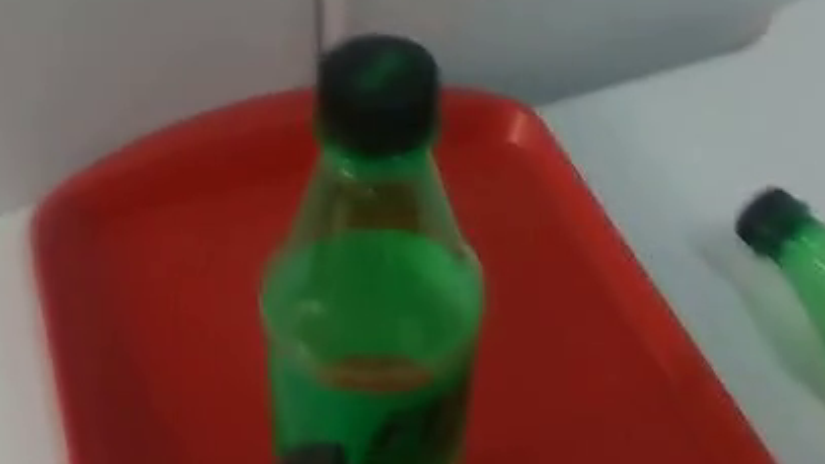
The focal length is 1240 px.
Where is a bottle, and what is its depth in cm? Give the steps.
Pixel: (369, 294)
Opposite edges: (268, 339), (475, 339)
Apparent span = 475 - 268 = 207 px
Actual span ~ 5.6 cm
Distance from the camera = focal length * actual span / apparent span = 1240 * 5.6 / 207 = 33.5 cm
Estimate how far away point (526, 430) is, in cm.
50.3
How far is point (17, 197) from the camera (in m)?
0.589
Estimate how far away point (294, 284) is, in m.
0.330
